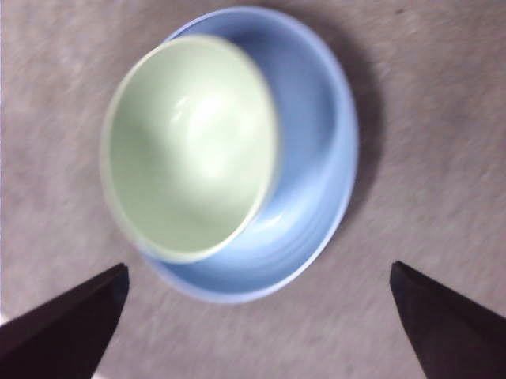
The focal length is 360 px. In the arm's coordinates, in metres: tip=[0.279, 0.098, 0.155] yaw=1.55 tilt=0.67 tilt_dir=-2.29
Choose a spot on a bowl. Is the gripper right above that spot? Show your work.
Bowl: at (190, 138)
Where the gripper would land: (362, 241)
Error right in the image ≈ -0.138 m
Error up in the image ≈ 0.077 m
Image right, in the arm's axes = (cos(yaw), sin(yaw)) = (cos(1.55), sin(1.55)) = (0.021, 1.000)
Image up, in the arm's axes = (-sin(yaw), cos(yaw)) = (-1.000, 0.021)
Move = error right × image right + error up × image up = -0.138 × (0.021, 1.000) + 0.077 × (-1.000, 0.021) = (-0.080, -0.136) m
Goal = tip + move = (0.279, 0.098) + (-0.080, -0.136) = (0.199, -0.038) m
Length of the move = √((-0.080)² + (-0.136)²) = 0.158 m
Lined up (within 0.02 m)? 0.158 ≥ 0.02, so no
